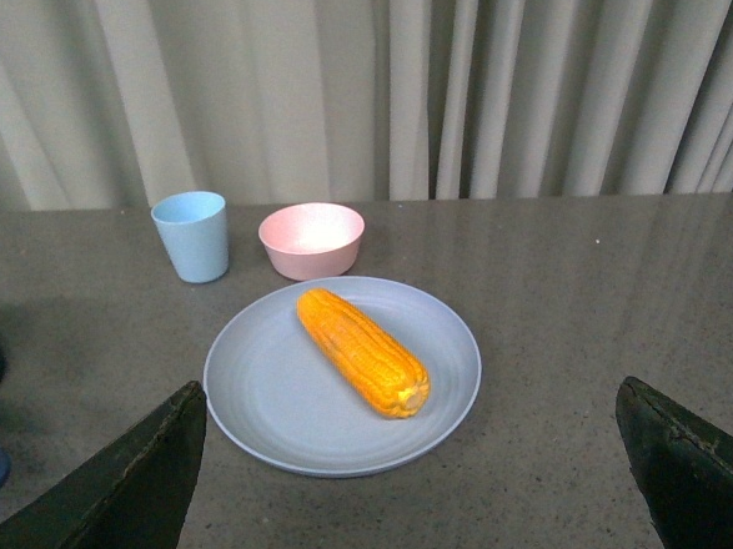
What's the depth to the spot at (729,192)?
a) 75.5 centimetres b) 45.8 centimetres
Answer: a) 75.5 centimetres
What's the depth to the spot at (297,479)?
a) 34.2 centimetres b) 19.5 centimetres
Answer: a) 34.2 centimetres
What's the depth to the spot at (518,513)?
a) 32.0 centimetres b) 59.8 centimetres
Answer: a) 32.0 centimetres
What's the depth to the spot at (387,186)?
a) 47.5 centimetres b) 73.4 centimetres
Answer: b) 73.4 centimetres
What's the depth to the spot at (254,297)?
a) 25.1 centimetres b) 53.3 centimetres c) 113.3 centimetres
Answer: b) 53.3 centimetres
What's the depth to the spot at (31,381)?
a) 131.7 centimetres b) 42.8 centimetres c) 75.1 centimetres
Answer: b) 42.8 centimetres
